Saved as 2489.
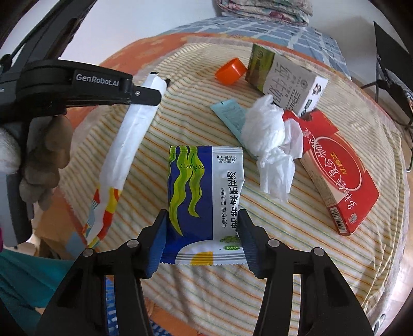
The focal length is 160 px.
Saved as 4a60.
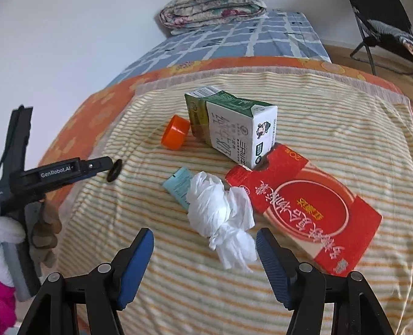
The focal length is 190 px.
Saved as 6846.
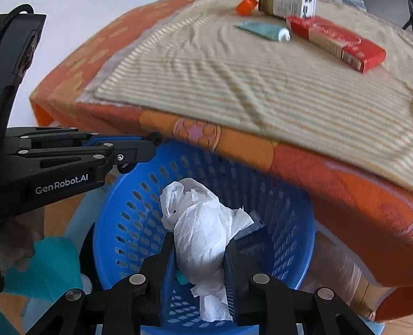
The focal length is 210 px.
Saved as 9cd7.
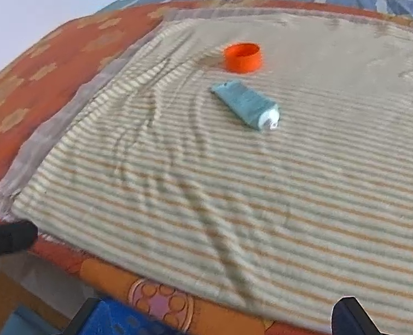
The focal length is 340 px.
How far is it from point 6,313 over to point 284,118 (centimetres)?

67.1 cm

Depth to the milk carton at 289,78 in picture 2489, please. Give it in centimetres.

13.6 cm

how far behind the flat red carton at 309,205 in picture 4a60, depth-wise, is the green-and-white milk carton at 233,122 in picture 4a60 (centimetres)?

3.0 cm

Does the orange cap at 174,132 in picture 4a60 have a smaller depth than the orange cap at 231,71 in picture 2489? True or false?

false

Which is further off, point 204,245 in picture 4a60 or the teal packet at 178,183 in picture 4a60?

the teal packet at 178,183 in picture 4a60

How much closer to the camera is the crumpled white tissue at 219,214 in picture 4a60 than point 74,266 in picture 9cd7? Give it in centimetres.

11.3 cm

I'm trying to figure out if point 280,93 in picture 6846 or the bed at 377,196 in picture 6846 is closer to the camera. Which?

the bed at 377,196 in picture 6846

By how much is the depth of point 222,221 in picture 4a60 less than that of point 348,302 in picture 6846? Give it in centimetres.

15.5 cm

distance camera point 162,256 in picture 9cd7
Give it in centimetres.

24.4 cm

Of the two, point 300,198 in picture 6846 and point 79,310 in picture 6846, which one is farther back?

point 300,198 in picture 6846

